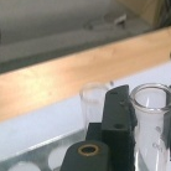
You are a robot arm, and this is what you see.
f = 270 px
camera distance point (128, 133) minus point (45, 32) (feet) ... -6
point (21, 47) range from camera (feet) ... 6
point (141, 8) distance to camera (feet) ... 6
